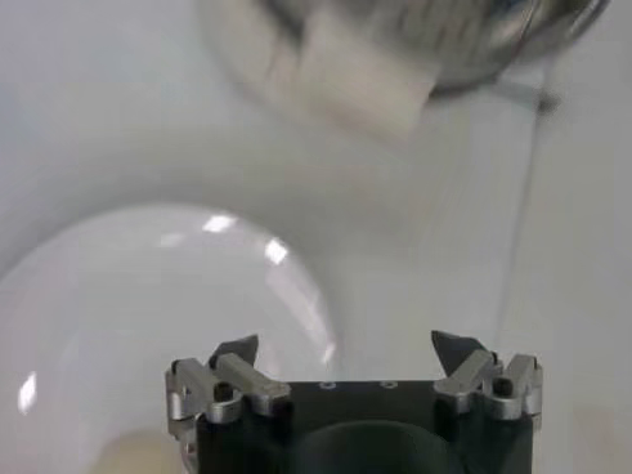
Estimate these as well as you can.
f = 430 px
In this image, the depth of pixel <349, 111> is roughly 24.9 centimetres.
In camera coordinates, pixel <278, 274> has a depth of 41.4 centimetres.
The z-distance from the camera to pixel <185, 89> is 40.0 centimetres.
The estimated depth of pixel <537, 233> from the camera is 51.7 centimetres.
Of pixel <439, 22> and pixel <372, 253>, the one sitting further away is pixel <372, 253>.
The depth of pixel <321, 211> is 44.8 centimetres.
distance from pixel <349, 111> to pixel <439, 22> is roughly 13.7 centimetres
